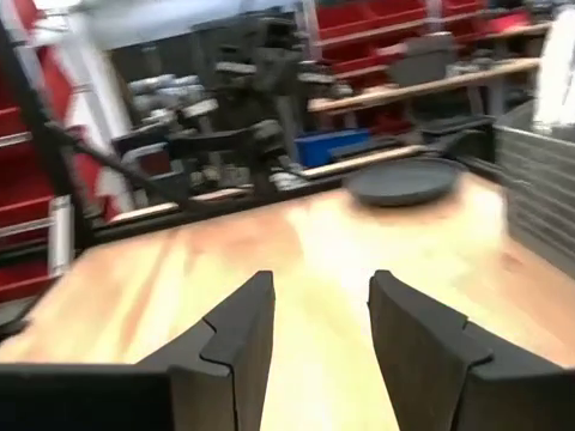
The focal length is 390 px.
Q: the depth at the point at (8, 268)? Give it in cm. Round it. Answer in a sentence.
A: Measured from the camera, the point at (8, 268) is 76 centimetres away.
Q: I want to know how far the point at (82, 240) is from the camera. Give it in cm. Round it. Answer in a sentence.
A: The distance between the lens and the point at (82, 240) is 73 centimetres.
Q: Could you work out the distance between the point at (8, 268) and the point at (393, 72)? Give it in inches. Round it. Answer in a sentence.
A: As the crow flies, the point at (8, 268) to the point at (393, 72) is 114 inches.
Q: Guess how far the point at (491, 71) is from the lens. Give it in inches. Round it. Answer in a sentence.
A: The distance between the lens and the point at (491, 71) is 111 inches.
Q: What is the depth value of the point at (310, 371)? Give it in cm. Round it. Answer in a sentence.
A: The camera sees the point at (310, 371) at a depth of 32 centimetres.
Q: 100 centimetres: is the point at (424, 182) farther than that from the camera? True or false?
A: false
